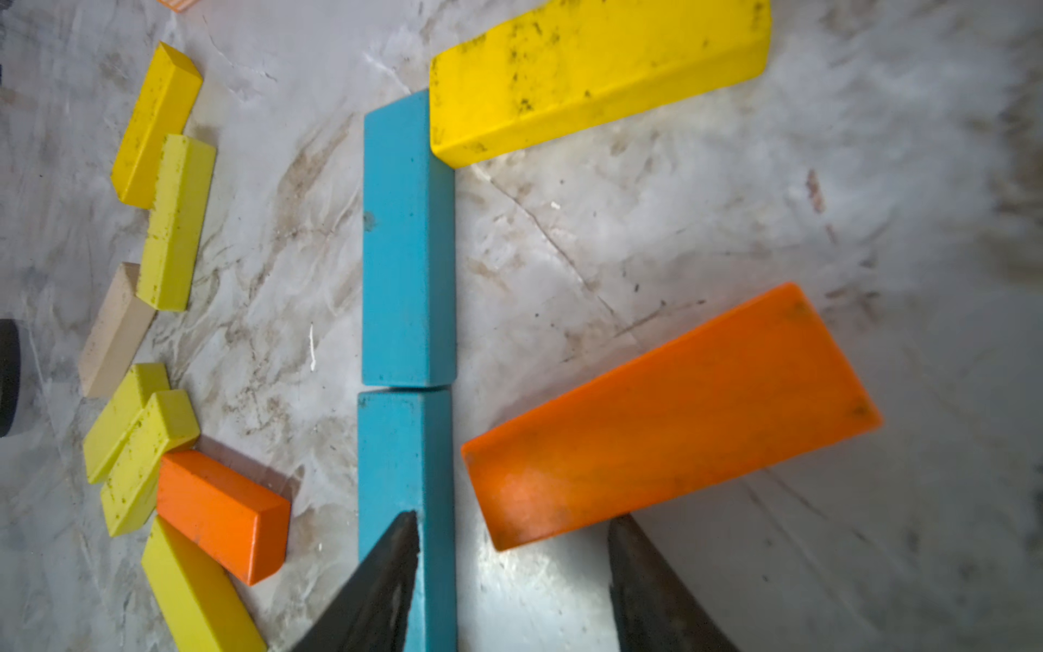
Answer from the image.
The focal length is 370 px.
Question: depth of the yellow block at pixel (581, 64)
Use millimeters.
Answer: 93 millimeters

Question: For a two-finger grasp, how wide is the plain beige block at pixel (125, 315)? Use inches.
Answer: 1.2 inches

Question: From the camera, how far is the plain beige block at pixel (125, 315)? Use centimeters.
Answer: 22.0 centimeters

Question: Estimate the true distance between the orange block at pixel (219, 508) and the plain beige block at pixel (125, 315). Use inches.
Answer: 5.7 inches

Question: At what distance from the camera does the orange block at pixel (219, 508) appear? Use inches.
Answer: 6.3 inches

